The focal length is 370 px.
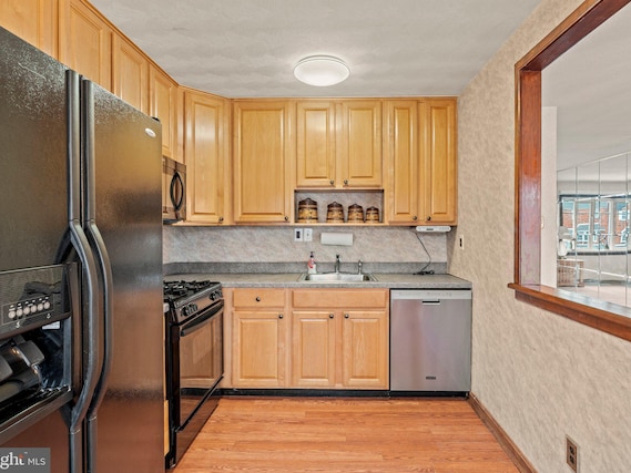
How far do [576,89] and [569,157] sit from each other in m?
2.91

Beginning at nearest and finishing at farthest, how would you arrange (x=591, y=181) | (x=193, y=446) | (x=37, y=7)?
(x=37, y=7)
(x=193, y=446)
(x=591, y=181)

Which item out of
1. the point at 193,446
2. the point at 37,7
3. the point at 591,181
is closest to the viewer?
the point at 37,7

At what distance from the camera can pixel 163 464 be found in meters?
1.56

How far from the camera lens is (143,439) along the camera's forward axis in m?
1.34

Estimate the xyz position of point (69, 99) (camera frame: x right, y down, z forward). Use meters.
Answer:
(-0.63, -0.36, 0.97)

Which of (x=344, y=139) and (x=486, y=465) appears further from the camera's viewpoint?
(x=344, y=139)

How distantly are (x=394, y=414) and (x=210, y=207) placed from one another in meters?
2.06

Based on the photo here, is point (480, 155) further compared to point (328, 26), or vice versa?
point (480, 155)

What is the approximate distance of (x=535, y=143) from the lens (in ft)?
6.27

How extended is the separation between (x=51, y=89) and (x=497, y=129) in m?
2.20

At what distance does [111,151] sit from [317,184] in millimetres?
2012

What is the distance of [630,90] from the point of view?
2.72 m

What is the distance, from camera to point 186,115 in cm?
288

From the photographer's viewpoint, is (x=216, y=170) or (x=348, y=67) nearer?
(x=348, y=67)

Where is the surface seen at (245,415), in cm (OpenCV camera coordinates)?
(-47, 123, 253)

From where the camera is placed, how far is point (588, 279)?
554cm

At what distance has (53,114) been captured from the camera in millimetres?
926

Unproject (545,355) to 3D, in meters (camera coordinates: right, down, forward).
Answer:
(1.08, 0.56, 1.70)

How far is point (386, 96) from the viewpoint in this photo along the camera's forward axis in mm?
2958

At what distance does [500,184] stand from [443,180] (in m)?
0.81

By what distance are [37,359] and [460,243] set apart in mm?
2733

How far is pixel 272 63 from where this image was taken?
2.43 metres
